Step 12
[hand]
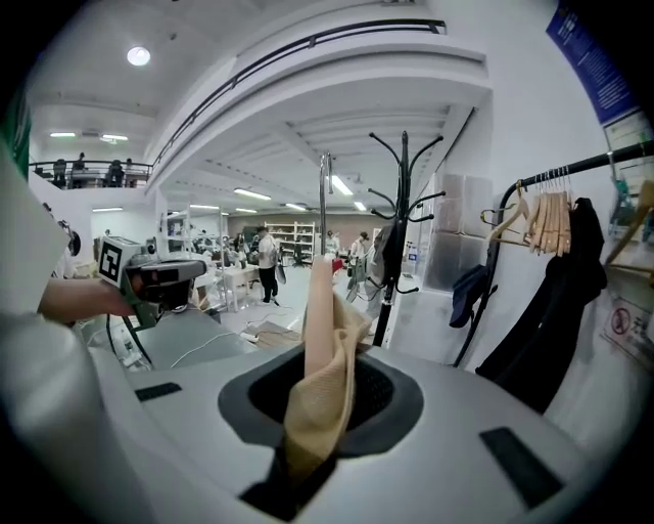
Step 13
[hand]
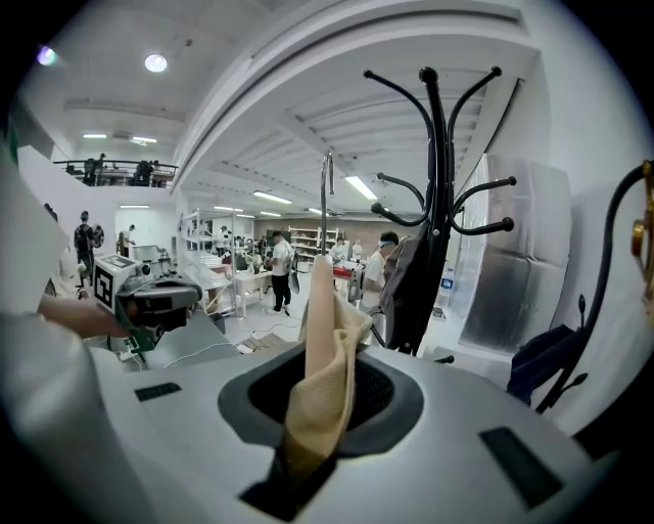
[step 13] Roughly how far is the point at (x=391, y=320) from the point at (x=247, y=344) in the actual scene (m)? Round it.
2.0
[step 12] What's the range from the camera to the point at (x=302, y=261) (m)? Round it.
5.7
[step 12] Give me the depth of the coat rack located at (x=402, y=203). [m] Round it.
0.6
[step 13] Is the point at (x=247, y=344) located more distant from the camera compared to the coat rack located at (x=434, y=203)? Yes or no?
Yes
